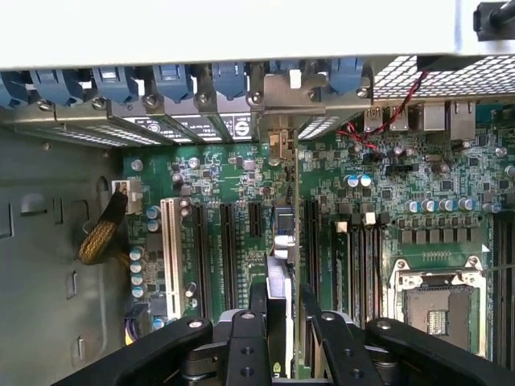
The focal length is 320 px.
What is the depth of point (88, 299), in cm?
19.0
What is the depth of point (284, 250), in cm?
14.8
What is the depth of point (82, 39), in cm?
7.8
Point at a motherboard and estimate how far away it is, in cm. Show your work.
Position in the image: (403, 243)
Endpoints: (129, 231), (501, 231)
Apparent size = 501 - 129 = 372 px
Real size ≈ 27.5 cm
Distance from the camera = focal length × real size / apparent size = 320 × 27.5 / 372 = 23.7 cm
